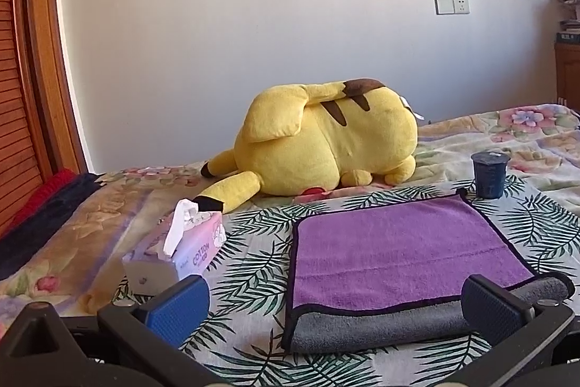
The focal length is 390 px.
> Tap the yellow plush toy on its side nearest the dark blue cup. Does it scoot left or right as the camera sees it?
Left.
> Which way in the image would the dark blue cup need to slide to cover the yellow plush toy, right or left?
Left.
> Is it a mistake to try to cover the yellow plush toy with a cloth cut exactly to the outline of the dark blue cup?
Yes.
